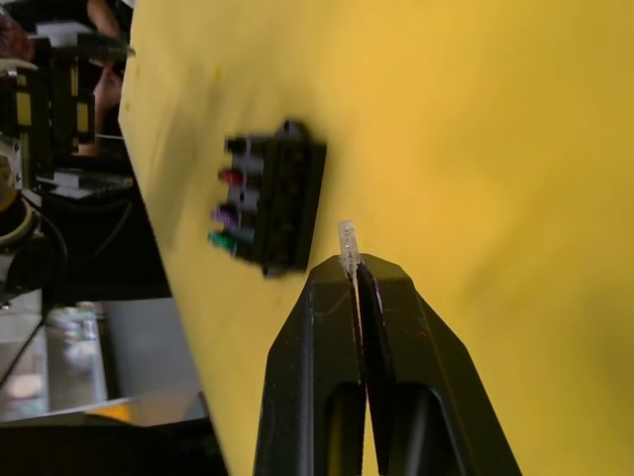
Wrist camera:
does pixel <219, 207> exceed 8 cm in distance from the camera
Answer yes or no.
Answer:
Yes.
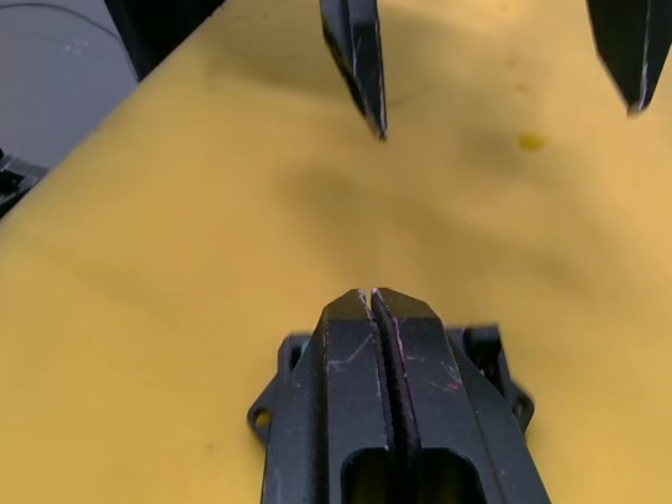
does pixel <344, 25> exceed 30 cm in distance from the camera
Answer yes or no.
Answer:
No.
